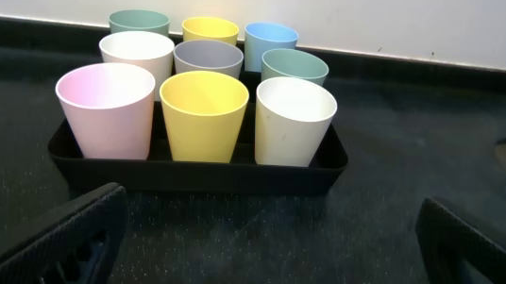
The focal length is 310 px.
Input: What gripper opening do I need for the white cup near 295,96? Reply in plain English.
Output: The breadth of the white cup near 295,96 is about 6.7cm.
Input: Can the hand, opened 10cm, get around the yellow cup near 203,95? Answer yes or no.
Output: yes
